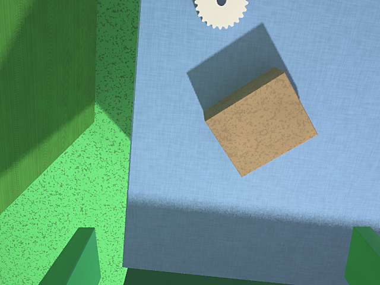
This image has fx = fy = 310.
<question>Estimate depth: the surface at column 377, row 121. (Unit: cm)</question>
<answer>Looks like 34cm.</answer>
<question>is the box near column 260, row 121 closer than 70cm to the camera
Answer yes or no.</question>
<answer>yes</answer>
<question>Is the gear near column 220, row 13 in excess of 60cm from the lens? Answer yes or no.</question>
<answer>no</answer>
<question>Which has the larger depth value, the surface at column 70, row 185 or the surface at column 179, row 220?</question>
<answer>My answer is the surface at column 70, row 185.</answer>
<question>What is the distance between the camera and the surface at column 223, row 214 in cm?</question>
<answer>The depth is 38cm.</answer>
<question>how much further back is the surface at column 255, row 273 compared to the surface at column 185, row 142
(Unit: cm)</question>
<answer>6cm farther.</answer>
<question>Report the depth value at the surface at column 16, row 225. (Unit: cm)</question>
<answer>I'd estimate 110cm.</answer>
